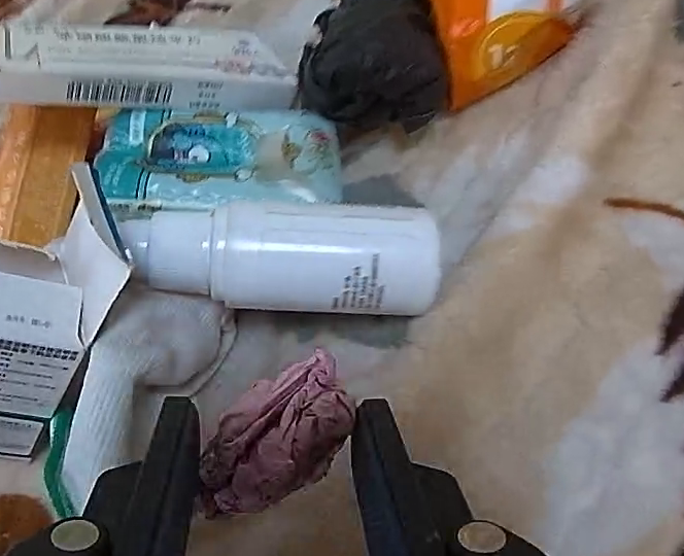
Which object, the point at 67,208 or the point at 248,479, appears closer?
the point at 248,479

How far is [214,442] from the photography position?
126mm

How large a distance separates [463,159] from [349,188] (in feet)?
0.131

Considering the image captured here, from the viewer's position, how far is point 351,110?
202mm

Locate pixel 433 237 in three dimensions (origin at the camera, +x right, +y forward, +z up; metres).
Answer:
(0.024, 0.165, 0.011)

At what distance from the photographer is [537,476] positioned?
14.3cm

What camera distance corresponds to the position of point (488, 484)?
146 mm

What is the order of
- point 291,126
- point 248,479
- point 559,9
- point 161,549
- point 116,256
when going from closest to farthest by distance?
1. point 161,549
2. point 248,479
3. point 116,256
4. point 559,9
5. point 291,126

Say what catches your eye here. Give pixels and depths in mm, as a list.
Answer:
- white bottle [291, 253]: 162 mm
- crumpled mauve wad [276, 445]: 124 mm
- barcode [121, 94]: 197 mm
- dark crumpled bag [367, 46]: 187 mm
- teal packet [220, 157]: 200 mm

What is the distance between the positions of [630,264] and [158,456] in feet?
0.431

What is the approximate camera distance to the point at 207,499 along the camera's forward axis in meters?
0.124

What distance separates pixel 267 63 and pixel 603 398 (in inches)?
6.70

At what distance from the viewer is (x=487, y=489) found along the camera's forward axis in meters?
0.146

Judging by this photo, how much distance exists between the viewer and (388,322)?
7.12 inches

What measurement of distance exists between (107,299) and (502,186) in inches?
4.69

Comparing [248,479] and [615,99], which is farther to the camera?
[615,99]

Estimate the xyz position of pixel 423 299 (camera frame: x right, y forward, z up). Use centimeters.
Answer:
(2.2, 16.8, -0.6)

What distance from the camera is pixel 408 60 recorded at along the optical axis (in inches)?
7.26
